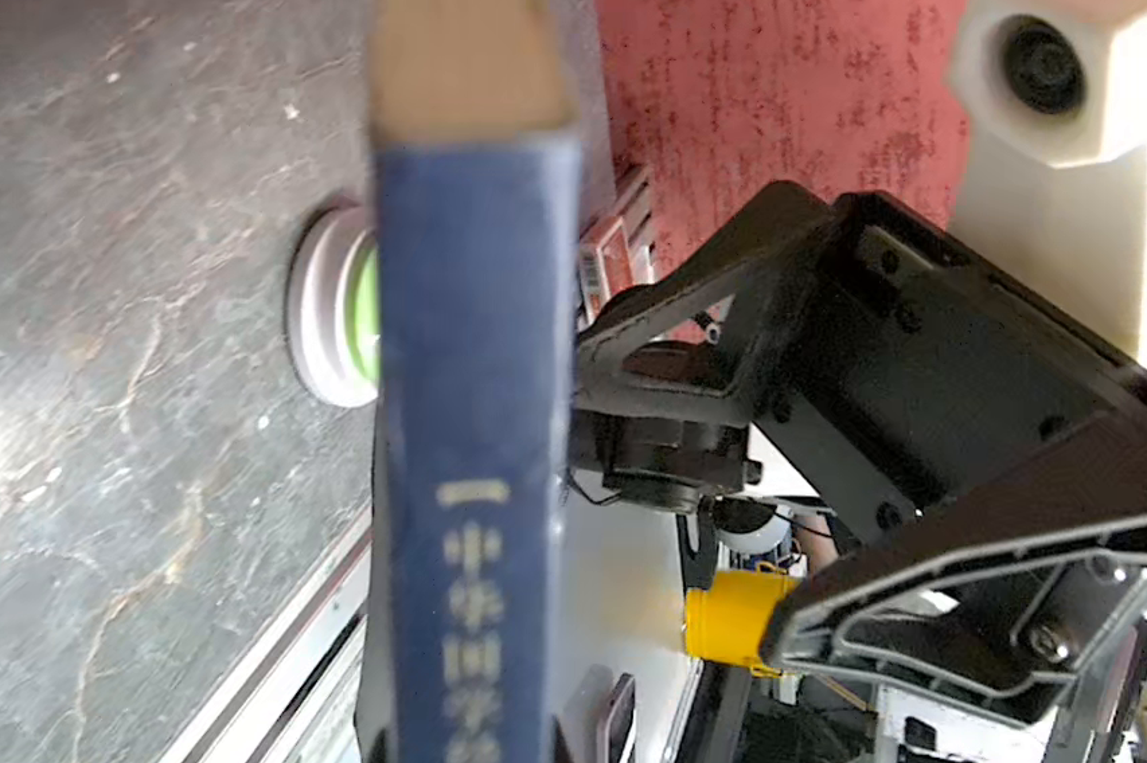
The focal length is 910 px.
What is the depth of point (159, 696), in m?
0.34
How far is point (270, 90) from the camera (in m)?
0.39
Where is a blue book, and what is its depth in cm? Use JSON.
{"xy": [486, 743], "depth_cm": 5.9}
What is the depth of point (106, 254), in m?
0.31
